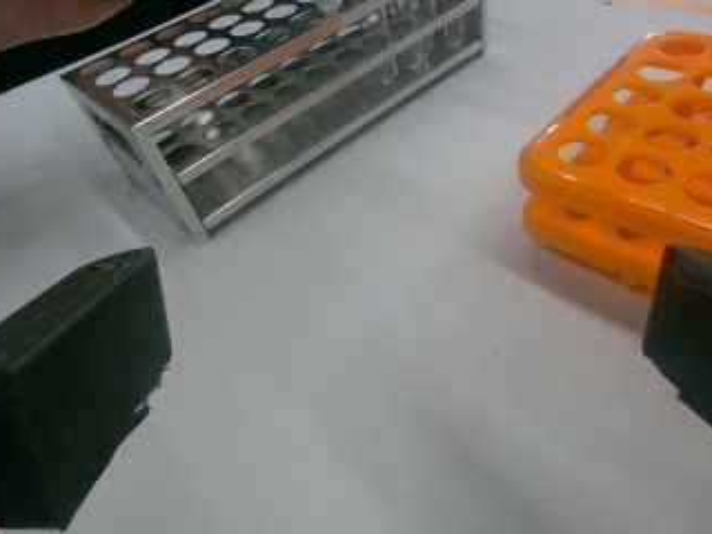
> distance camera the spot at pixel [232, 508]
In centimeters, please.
About 16.3 centimeters.
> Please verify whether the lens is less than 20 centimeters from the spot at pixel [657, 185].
Yes.
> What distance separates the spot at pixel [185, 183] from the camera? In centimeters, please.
About 23.8 centimeters.
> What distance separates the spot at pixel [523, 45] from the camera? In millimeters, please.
About 343 millimeters.
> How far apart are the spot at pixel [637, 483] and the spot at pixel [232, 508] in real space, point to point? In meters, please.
About 0.129 meters.
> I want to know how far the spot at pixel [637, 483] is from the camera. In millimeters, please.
About 142 millimeters.
